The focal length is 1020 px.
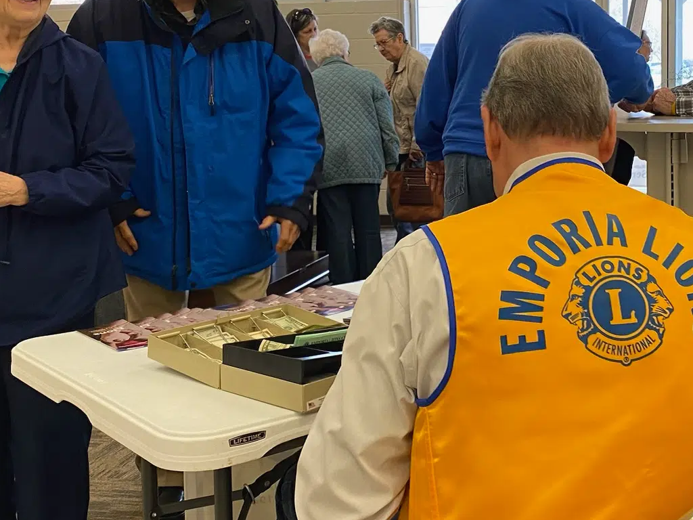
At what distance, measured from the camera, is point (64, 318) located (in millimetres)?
2407

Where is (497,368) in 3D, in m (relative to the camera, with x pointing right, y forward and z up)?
(0.16, 1.10, -0.12)

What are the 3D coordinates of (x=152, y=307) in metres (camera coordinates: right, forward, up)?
(-0.52, 2.86, -0.13)

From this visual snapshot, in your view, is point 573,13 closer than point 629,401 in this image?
No

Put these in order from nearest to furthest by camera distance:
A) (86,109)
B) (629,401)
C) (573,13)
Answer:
1. (629,401)
2. (86,109)
3. (573,13)

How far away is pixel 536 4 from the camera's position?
3.27 metres

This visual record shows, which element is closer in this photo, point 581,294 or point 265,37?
point 581,294

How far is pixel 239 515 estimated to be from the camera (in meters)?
2.08

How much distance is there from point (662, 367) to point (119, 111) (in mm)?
1706

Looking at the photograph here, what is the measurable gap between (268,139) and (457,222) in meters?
1.67

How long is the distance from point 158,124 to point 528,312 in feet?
5.77

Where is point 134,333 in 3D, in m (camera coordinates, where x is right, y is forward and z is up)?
(-0.38, 1.93, -0.13)

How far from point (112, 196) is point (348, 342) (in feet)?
4.45

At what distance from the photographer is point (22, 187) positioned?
231 centimetres

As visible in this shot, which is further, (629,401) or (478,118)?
(478,118)

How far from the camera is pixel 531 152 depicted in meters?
1.30

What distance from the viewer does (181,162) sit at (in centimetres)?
268

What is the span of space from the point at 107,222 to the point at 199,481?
645mm

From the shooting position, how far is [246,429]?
1428 mm

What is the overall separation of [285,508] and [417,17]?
7868 millimetres

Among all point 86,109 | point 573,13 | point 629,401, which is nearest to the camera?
point 629,401

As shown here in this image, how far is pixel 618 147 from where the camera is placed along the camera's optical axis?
3516 millimetres

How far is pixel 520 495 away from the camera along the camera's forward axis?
1.11m
